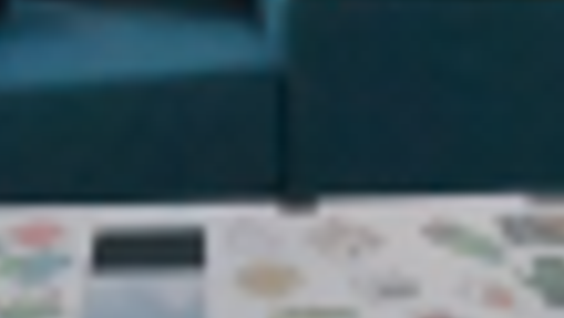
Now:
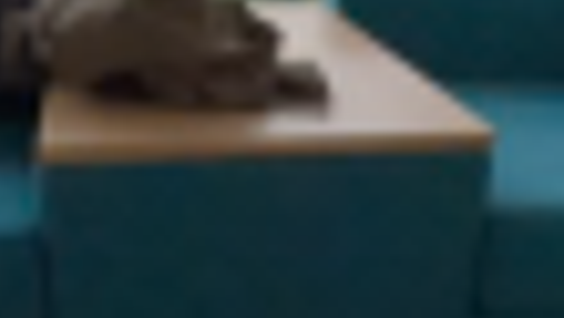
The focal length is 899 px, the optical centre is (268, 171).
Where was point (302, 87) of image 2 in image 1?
out of view
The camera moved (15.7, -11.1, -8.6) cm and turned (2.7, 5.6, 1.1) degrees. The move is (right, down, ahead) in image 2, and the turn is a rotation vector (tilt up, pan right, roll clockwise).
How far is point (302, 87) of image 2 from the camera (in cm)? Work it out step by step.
Match in image 1: out of view, so can't triangulate
Depth ≈ 98.8 cm
